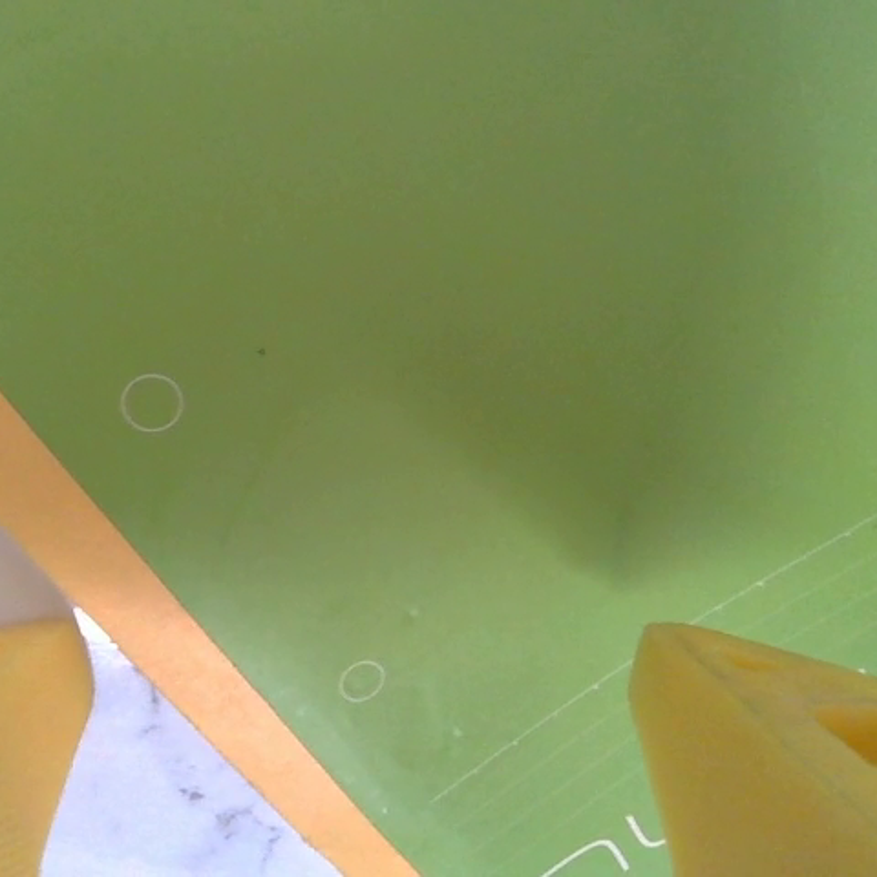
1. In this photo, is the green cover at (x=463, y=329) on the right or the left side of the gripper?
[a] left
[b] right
[b] right
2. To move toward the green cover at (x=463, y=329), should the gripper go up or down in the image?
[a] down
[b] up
[b] up
